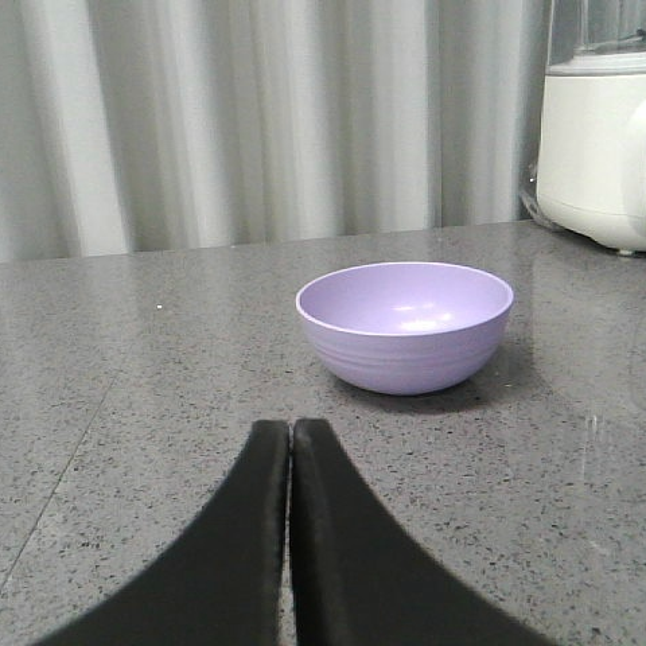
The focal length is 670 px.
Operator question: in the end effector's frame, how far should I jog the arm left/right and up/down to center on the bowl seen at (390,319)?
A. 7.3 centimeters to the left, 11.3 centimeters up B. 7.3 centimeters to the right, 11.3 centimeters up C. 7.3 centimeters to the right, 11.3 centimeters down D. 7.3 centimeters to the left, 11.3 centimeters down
C. 7.3 centimeters to the right, 11.3 centimeters down
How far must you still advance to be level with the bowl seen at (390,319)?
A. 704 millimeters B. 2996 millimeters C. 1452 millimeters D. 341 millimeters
D. 341 millimeters
